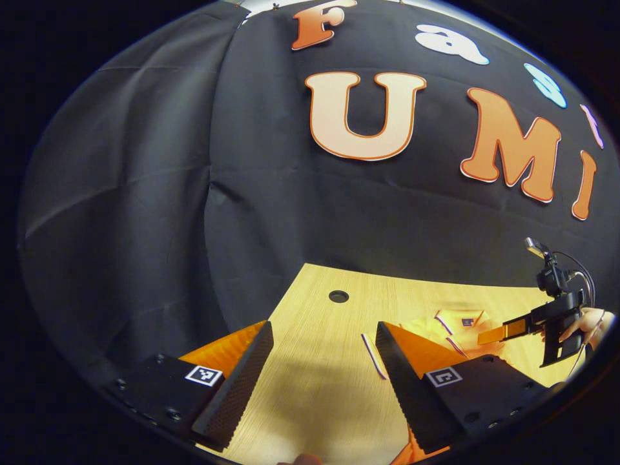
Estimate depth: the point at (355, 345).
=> 37.3 centimeters.
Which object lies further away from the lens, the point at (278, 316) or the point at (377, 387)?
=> The point at (278, 316).
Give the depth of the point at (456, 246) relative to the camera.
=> 52.9 centimeters.
